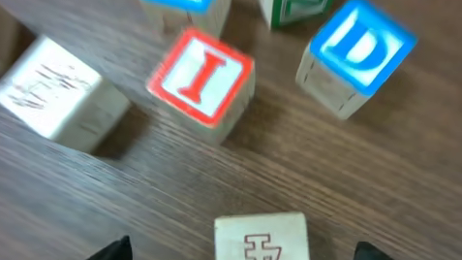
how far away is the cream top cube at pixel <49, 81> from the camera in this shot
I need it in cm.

11.7 cm from the camera.

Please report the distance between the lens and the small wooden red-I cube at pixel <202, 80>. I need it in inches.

Around 4.5 in.

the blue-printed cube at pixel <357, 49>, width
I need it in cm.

Somewhere near 4.1 cm.

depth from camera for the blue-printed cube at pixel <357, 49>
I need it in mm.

114 mm from the camera.

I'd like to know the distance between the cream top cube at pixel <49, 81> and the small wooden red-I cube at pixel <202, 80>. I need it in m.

I'd say 0.058 m.

